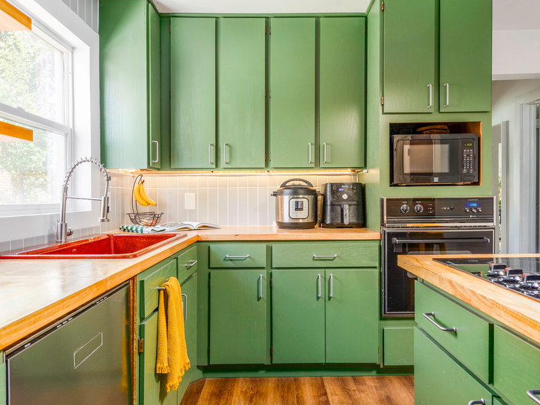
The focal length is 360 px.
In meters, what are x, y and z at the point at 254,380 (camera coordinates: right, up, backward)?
(-0.10, -1.11, -2.25)

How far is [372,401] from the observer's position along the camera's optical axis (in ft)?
6.45

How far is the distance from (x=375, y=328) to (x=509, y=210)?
2.52 m

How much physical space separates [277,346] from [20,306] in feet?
5.57

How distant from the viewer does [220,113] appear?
8.34 ft

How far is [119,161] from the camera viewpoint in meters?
2.38

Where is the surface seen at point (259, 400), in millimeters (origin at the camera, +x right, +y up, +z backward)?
(-56, -1099, -2003)

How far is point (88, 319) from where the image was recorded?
39.1 inches

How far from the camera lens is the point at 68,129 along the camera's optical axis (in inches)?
87.0

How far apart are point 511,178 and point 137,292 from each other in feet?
12.6

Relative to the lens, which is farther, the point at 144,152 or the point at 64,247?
the point at 144,152

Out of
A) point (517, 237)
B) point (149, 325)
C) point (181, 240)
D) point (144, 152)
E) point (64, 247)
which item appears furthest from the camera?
point (517, 237)

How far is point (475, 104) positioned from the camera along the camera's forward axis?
220 cm

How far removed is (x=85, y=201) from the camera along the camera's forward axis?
2.27 metres

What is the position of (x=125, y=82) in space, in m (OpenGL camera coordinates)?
(-0.91, 0.76, -2.37)

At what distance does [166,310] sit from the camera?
5.20 ft

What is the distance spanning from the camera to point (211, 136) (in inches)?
100

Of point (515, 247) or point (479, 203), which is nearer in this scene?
point (479, 203)

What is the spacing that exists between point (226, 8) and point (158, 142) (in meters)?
1.01

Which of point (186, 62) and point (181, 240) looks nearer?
point (181, 240)

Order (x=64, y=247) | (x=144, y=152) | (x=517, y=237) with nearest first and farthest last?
(x=64, y=247), (x=144, y=152), (x=517, y=237)

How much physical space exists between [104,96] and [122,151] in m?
0.37

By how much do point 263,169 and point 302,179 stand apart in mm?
303
